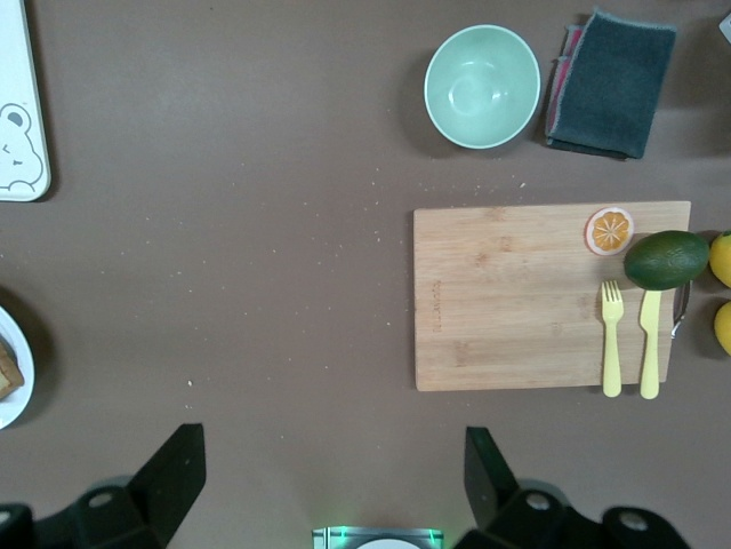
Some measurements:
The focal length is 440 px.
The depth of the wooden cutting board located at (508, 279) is 54.5 centimeters.
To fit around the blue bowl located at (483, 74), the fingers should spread 11.7 centimeters.
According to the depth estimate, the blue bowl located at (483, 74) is 48.6 centimeters from the camera.
